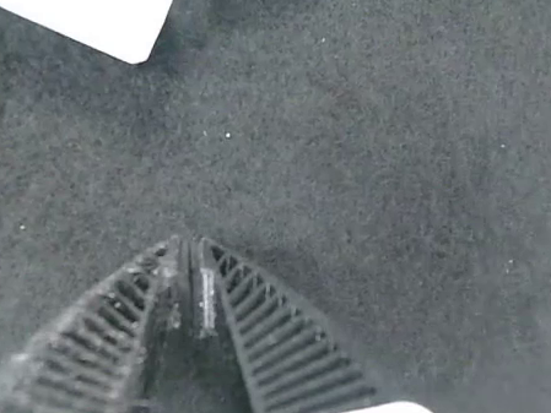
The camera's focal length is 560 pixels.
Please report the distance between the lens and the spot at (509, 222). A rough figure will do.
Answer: 17 centimeters.
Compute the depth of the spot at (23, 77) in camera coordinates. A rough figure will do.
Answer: 13 centimeters.
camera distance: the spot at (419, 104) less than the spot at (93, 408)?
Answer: No.
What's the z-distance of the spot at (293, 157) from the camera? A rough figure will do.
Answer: 15 centimeters.
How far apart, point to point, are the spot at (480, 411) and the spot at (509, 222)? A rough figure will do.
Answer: 6 centimeters.
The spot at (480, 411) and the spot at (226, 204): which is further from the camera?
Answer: The spot at (480, 411).
